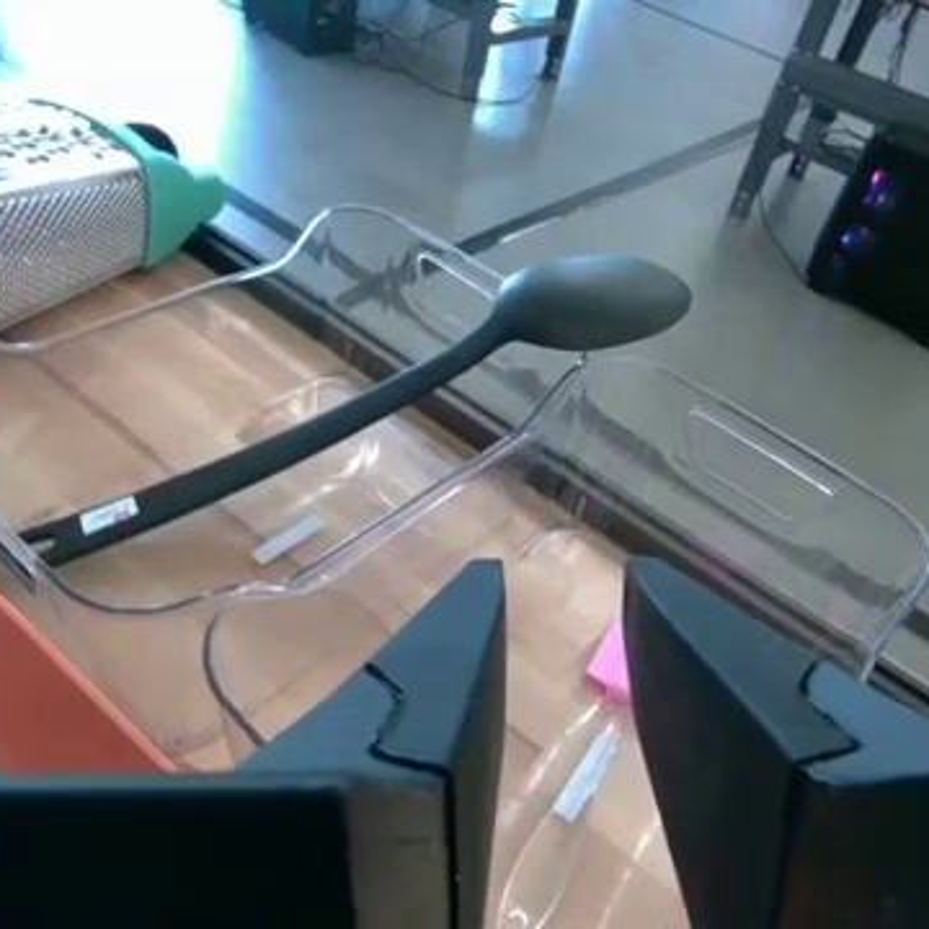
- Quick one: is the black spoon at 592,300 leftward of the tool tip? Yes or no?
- No.
